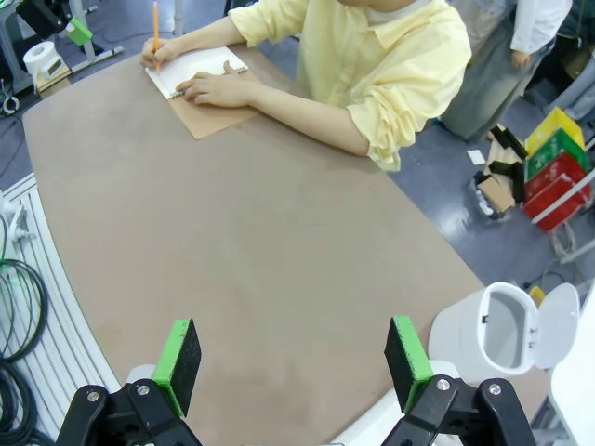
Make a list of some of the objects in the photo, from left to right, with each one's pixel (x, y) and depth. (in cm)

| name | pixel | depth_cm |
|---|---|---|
| white tape roll | [38, 56] | 122.4 |
| spiral notebook | [203, 121] | 63.2 |
| white trash bin | [497, 330] | 48.8 |
| cardboard box | [500, 198] | 176.8 |
| yellow plastic crate | [557, 119] | 195.7 |
| green plastic crate | [560, 142] | 177.0 |
| red plastic crate | [563, 173] | 158.9 |

